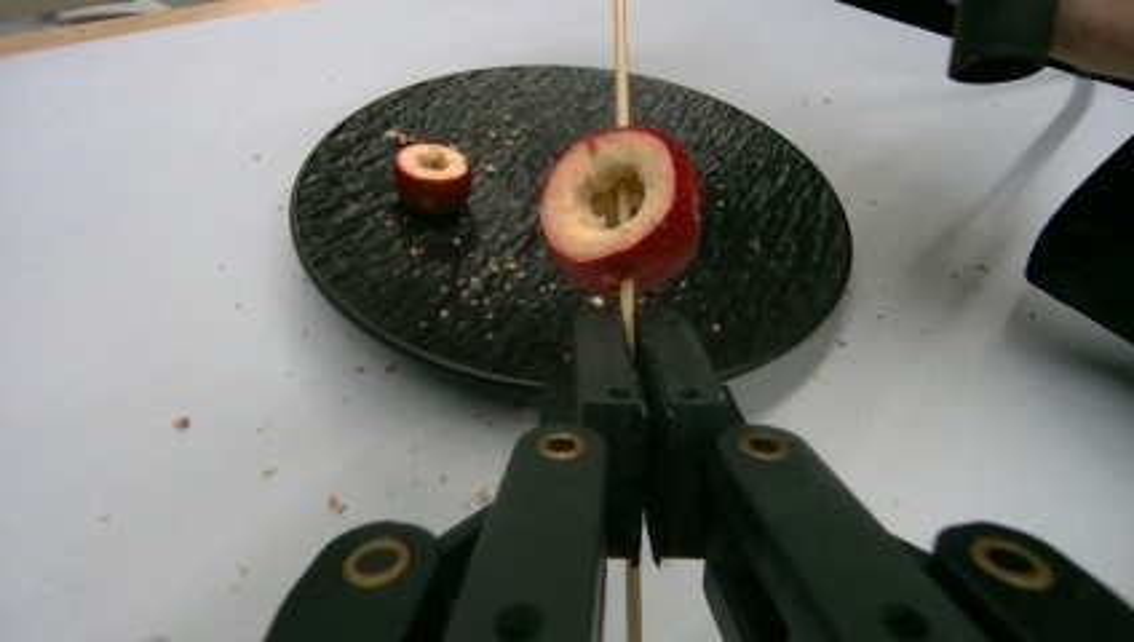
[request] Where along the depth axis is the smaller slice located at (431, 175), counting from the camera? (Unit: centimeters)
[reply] 21.1
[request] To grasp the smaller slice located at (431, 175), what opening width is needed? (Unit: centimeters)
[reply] 2.7
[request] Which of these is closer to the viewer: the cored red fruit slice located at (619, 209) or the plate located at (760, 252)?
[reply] cored red fruit slice
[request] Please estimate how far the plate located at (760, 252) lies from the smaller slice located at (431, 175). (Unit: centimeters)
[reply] 12.5
